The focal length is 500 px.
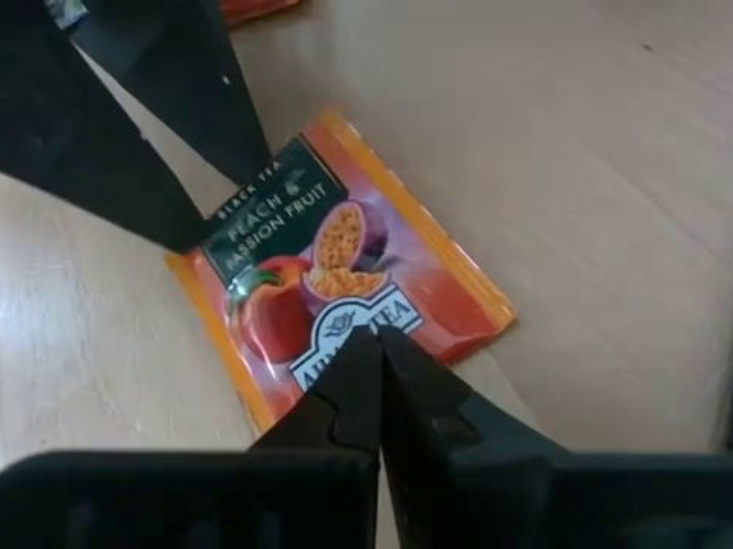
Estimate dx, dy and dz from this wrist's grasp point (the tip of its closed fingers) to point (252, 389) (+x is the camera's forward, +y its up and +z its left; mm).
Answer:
(11, -10, 31)

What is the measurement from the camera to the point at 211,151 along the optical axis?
5.84 inches

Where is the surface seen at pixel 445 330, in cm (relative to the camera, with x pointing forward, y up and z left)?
(10.8, -1.2, -1.7)

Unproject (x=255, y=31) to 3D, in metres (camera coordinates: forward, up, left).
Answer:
(0.167, 0.084, 0.038)

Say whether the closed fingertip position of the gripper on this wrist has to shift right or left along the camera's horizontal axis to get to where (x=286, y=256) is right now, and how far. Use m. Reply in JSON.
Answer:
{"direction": "left", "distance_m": 0.023}

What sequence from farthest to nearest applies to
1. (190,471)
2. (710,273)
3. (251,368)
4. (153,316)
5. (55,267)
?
1. (55,267)
2. (153,316)
3. (251,368)
4. (710,273)
5. (190,471)

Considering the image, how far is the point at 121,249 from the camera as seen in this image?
0.156 m

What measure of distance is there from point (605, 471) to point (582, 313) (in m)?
0.073

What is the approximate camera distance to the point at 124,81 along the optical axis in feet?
0.486

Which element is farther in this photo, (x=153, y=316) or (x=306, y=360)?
(x=153, y=316)

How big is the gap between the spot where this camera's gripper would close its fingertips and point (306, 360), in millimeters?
18

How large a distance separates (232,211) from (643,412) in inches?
4.22

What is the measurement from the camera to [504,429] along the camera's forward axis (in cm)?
6.6

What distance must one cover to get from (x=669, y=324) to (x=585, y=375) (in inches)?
0.72

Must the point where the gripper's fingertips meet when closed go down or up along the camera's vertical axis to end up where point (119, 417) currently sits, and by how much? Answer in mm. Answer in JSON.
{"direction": "down", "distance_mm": 22}

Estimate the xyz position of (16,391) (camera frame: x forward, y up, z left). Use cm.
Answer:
(15.3, -3.8, 11.5)

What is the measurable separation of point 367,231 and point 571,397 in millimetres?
57

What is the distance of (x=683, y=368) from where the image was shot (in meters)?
0.095

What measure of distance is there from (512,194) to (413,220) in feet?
0.076

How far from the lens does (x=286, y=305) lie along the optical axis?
122 millimetres

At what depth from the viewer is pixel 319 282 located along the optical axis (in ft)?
0.399

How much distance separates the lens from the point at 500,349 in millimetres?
107

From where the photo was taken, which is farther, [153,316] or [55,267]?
[55,267]

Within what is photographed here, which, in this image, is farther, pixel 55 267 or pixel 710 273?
pixel 55 267

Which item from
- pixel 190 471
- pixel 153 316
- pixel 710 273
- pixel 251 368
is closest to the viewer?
pixel 190 471

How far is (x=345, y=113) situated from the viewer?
0.141m

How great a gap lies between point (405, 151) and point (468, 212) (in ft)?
0.082
